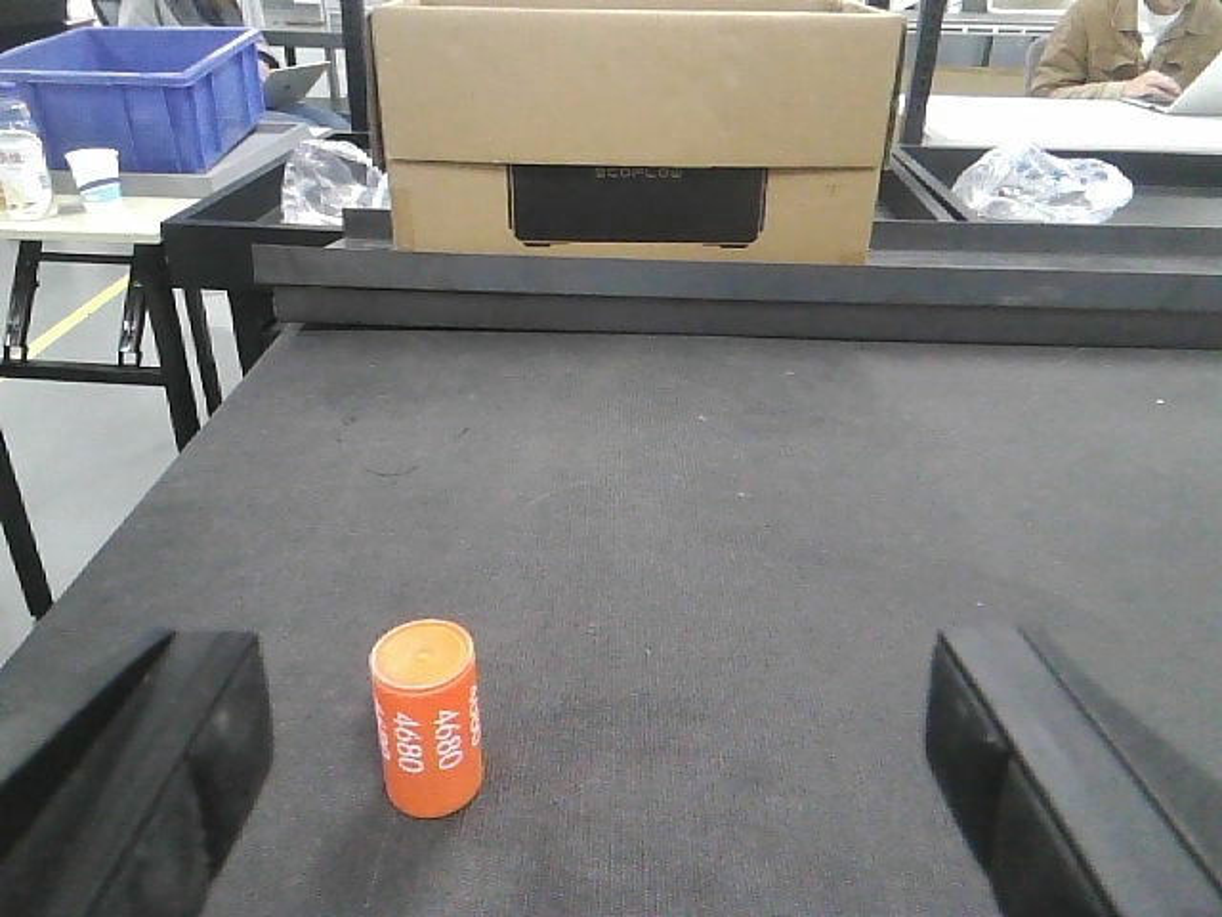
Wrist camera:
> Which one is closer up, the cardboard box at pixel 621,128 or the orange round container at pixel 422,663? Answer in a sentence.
From the camera's viewpoint, the closer of the cardboard box at pixel 621,128 and the orange round container at pixel 422,663 is the orange round container.
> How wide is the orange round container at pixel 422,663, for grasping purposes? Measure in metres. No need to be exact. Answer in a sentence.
The orange round container at pixel 422,663 is roughly 0.04 metres across.
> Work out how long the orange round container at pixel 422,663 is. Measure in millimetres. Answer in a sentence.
In real life, the orange round container at pixel 422,663 is about 88 millimetres long.
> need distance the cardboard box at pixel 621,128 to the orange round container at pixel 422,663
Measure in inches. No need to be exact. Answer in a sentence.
The distance of the cardboard box at pixel 621,128 from the orange round container at pixel 422,663 is about 23 inches.
